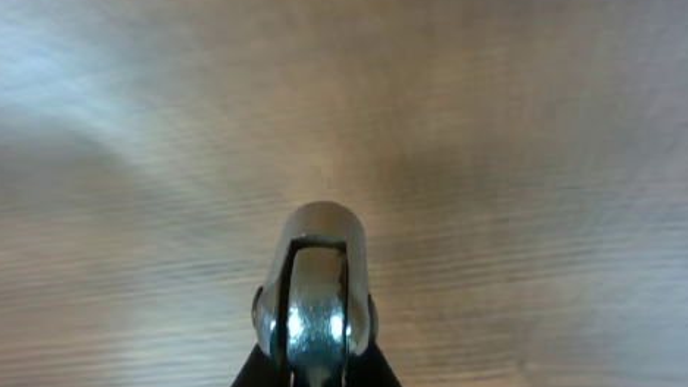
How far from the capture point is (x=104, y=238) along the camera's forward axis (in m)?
0.129

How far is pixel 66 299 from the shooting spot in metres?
0.136

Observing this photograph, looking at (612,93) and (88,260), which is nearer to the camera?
(612,93)

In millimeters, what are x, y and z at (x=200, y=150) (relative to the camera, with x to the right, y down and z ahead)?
(-37, -11, 119)

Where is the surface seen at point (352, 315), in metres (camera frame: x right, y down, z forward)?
(0.001, 0.020, 0.078)

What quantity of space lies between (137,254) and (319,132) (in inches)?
2.44

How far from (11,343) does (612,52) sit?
0.184 metres

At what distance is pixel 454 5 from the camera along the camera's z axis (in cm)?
10.5

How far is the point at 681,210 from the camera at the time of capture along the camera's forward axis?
0.389 ft

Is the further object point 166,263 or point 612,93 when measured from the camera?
point 166,263

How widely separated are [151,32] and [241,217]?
0.051 metres

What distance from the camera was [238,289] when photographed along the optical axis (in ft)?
0.433

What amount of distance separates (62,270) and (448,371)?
0.372 feet

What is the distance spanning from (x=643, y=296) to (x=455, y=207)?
0.177 feet

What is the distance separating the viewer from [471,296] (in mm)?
129

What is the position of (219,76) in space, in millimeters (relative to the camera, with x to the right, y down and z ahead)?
(-30, -28, 113)

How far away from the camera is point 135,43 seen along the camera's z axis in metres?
0.111

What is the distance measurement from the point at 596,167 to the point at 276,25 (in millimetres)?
83

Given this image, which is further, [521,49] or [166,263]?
[166,263]

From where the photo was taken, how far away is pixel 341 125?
0.378 feet

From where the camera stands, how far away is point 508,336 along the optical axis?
0.133 metres
